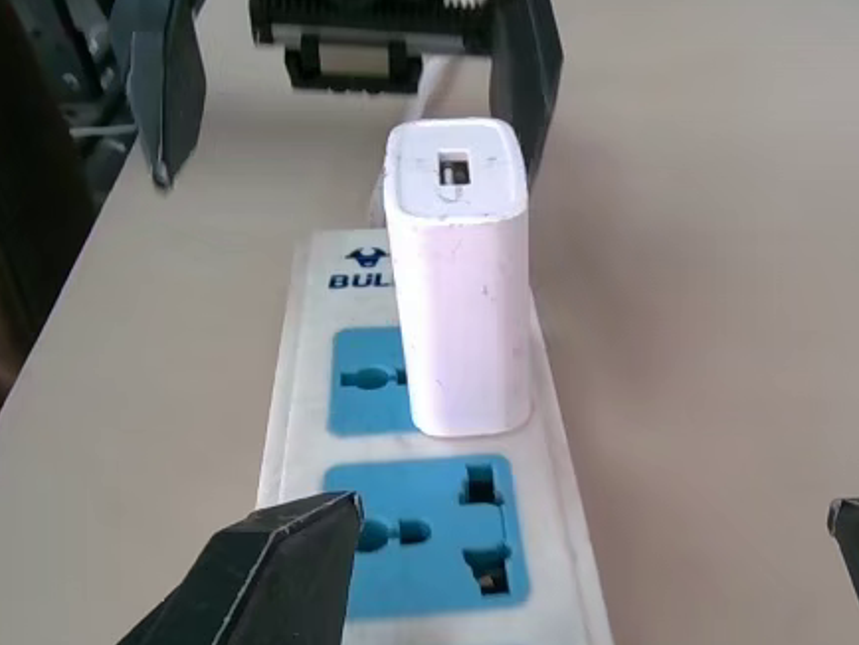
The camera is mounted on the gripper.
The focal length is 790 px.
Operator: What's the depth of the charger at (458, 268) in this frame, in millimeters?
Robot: Estimated at 124 mm.
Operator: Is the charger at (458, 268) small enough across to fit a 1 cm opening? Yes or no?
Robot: no
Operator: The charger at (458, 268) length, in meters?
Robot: Roughly 0.057 m.
